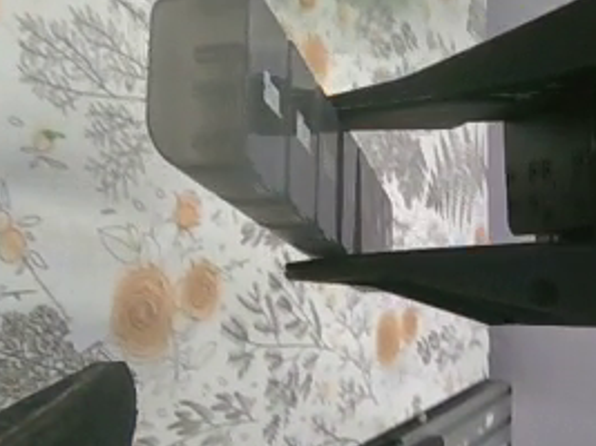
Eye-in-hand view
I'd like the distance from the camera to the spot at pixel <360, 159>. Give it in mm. 279 mm.
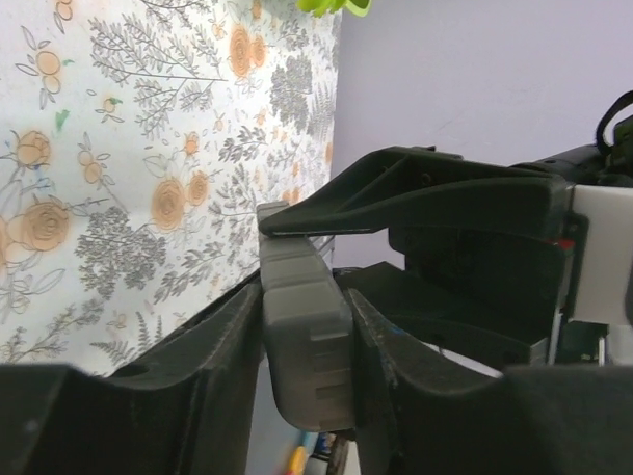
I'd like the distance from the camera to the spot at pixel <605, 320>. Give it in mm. 166 mm.
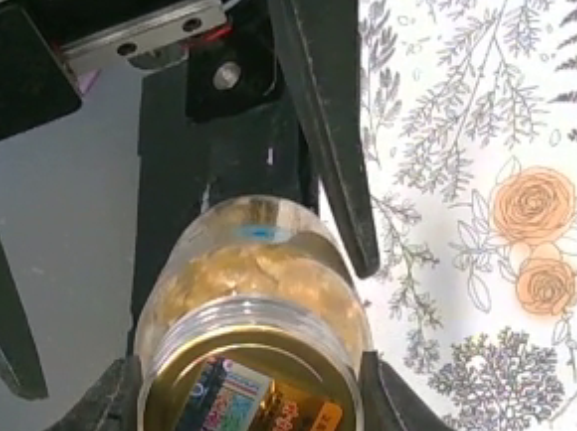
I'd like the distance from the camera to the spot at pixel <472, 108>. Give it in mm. 412 mm.
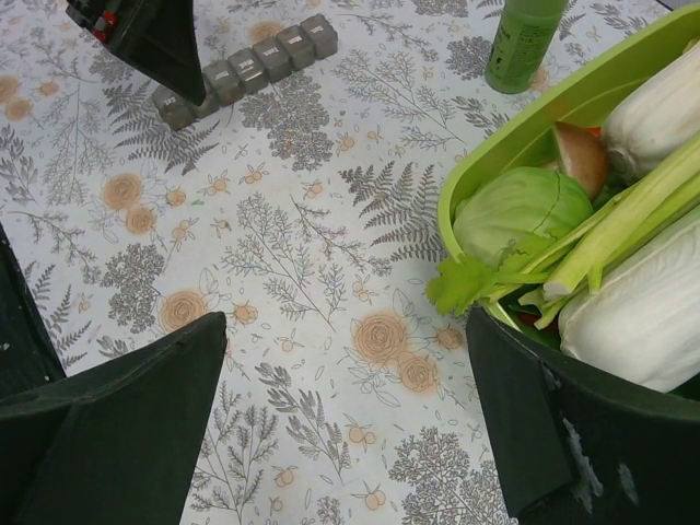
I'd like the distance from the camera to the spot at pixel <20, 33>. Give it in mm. 505 mm.
